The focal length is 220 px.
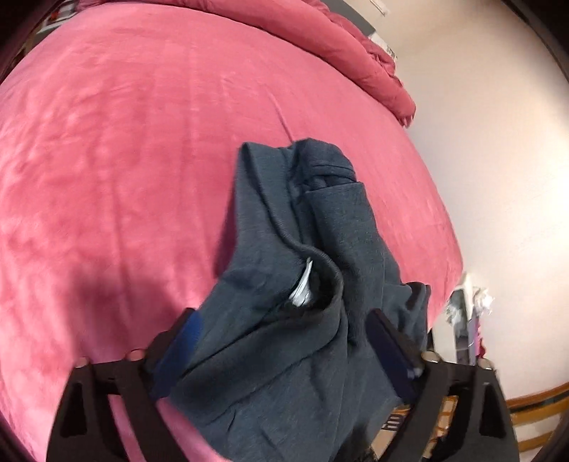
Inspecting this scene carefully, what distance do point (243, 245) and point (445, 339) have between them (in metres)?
1.707

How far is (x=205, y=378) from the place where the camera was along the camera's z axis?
0.468 ft

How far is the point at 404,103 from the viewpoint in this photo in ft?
2.781

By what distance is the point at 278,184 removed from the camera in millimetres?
234

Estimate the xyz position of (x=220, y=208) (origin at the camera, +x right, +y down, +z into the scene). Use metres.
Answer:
(-0.061, -0.037, 0.204)

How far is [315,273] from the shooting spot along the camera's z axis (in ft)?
0.716

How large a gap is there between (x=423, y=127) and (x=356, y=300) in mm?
1795

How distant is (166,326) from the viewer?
0.147 m

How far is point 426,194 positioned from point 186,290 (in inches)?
35.36

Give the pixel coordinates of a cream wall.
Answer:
(498, 141)

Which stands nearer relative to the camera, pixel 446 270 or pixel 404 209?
pixel 404 209

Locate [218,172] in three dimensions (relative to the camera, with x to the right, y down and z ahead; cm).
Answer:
(-6.8, -7.9, 21.3)

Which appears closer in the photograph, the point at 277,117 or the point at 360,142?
the point at 277,117

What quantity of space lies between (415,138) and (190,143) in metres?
1.826

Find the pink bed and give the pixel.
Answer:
(124, 141)

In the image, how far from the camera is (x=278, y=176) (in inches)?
9.31

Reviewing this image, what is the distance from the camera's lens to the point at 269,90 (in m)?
0.315

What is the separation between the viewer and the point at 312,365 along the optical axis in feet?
0.611

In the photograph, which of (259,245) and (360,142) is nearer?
(259,245)

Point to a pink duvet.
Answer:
(338,46)
